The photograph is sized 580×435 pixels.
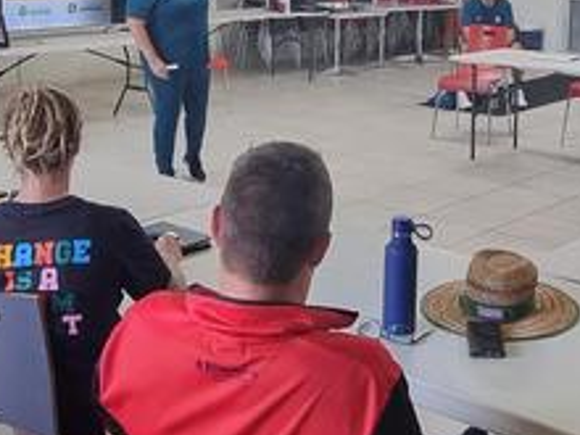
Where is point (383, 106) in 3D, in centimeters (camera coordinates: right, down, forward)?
(80, -95, 936)

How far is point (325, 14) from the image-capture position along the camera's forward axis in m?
10.9

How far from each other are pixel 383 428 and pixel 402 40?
11509 millimetres

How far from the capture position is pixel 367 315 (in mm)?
2373

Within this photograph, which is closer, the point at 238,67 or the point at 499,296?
the point at 499,296

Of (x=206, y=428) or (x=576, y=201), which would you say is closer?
(x=206, y=428)

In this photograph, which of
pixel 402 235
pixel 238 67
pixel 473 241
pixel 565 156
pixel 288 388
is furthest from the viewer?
pixel 238 67

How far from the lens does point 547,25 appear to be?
489 inches

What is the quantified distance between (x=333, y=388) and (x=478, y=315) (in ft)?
2.81

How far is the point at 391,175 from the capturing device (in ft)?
22.5

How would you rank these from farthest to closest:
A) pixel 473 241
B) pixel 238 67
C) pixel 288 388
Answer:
pixel 238 67 > pixel 473 241 > pixel 288 388

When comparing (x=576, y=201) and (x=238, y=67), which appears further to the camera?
(x=238, y=67)

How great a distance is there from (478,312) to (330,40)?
10020mm

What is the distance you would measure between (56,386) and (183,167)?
466 centimetres

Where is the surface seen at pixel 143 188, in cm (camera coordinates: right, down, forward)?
(-46, -9, 356)

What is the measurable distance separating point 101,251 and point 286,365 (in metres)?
0.87

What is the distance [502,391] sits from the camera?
6.44 feet

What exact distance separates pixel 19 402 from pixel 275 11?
346 inches

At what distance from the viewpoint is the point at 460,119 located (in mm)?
8650

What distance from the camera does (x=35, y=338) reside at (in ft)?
7.39

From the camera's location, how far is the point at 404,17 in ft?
41.4

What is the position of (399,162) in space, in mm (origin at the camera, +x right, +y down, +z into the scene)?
(727, -366, 7240)

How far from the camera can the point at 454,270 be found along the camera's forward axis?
267 cm
